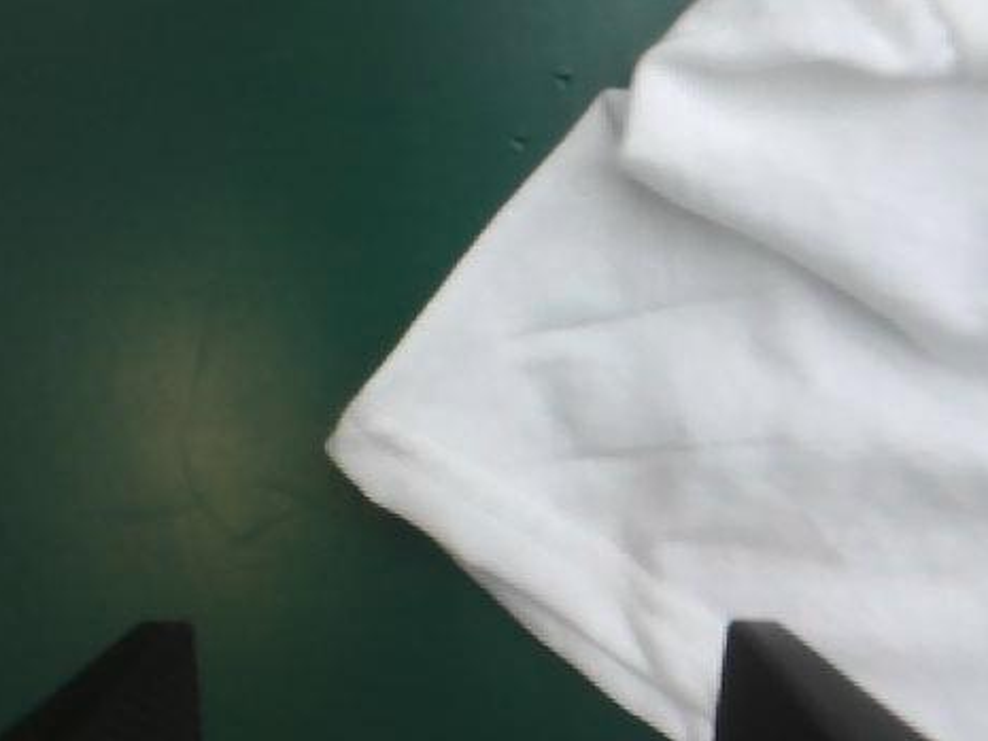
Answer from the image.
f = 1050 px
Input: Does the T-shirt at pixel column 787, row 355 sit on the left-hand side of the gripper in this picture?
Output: No.
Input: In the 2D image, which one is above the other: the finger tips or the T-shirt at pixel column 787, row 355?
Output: In the 2D image, the T-shirt at pixel column 787, row 355 is above the finger tips.
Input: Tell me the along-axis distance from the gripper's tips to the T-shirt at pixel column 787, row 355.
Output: 8.6 cm or so.
